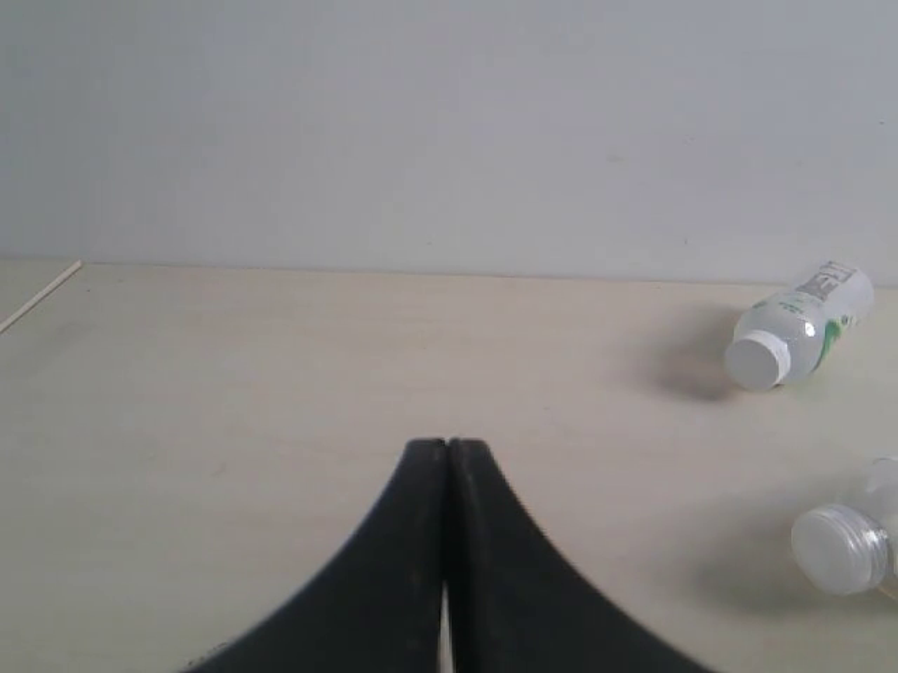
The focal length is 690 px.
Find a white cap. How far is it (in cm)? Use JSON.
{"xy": [759, 361], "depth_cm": 49.0}
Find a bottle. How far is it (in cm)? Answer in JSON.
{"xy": [783, 335], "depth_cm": 49.7}
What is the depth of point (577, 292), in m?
0.677
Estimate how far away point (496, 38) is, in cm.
59.4
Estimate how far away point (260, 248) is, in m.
0.702
